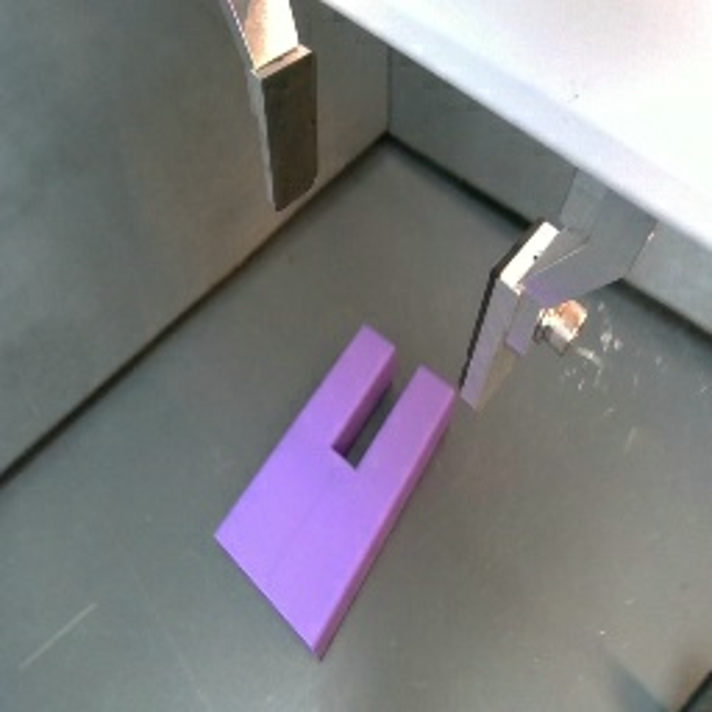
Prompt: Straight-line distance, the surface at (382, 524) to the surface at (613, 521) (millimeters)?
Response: Roughly 102 mm.

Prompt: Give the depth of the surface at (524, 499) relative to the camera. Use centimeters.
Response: It's about 19.3 cm away.

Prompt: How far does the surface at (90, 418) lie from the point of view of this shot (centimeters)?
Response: Its depth is about 22.2 cm.

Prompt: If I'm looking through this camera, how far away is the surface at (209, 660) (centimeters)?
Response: 16.8 cm from the camera.

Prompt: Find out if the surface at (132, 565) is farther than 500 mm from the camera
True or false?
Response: False.

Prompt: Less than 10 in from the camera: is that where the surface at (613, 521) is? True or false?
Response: True.

